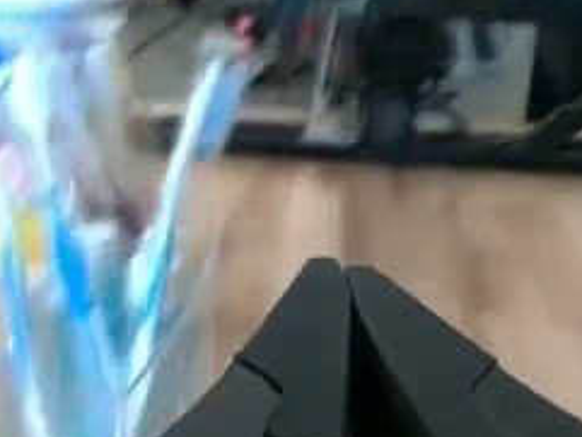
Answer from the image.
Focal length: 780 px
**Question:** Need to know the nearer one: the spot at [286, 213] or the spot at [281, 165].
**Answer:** The spot at [286, 213]

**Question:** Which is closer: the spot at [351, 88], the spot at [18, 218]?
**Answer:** The spot at [18, 218]

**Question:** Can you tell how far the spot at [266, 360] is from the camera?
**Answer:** 0.076 meters

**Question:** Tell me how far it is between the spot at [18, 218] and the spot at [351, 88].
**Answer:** 0.505 meters

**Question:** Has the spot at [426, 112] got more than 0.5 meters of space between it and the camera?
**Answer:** Yep

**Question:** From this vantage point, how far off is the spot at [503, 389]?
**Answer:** 0.071 meters

